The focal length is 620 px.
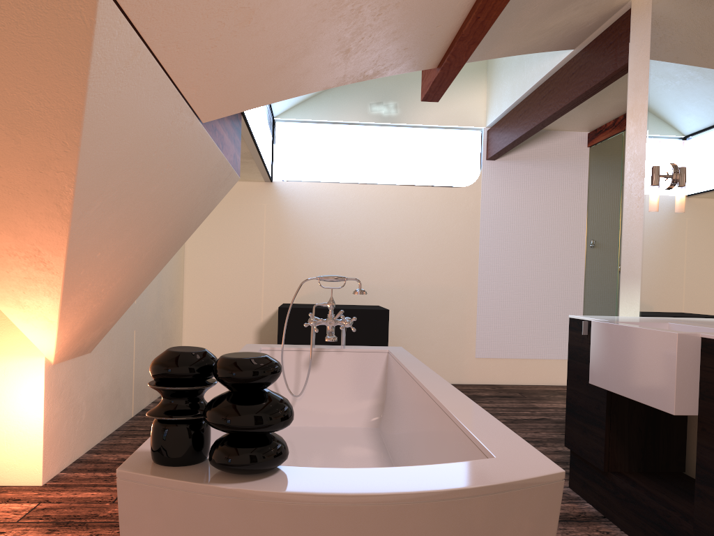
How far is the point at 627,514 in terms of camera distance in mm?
2493

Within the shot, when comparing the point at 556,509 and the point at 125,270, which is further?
the point at 125,270

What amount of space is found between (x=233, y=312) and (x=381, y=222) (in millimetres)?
1660

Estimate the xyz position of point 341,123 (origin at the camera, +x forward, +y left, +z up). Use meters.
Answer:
(5.98, 0.15, 1.63)

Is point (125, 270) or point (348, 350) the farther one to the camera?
point (348, 350)

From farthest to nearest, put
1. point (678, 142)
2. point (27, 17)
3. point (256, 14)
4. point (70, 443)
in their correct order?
point (70, 443) → point (678, 142) → point (256, 14) → point (27, 17)

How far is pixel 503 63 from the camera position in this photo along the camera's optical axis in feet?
18.3

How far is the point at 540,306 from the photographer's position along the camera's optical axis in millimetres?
6090

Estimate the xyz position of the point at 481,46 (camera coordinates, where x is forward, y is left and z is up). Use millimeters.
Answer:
(3084, -621, 1228)

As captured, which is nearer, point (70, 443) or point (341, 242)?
point (70, 443)

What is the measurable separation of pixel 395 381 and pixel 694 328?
1.22 m

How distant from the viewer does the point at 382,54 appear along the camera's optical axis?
2.56 metres

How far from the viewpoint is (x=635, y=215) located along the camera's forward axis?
3.16 m

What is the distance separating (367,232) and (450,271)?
0.89 meters

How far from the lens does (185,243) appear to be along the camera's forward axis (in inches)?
230

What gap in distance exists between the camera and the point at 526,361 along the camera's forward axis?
6.11 m

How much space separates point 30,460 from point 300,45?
2236mm

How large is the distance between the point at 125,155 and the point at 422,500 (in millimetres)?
1421

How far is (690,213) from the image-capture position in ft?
8.77

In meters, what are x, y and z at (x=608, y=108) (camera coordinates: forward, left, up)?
(5.31, -2.16, 1.58)

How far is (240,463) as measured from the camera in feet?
3.34

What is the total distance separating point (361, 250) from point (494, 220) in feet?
4.37

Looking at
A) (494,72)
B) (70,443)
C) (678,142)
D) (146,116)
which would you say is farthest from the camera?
(494,72)
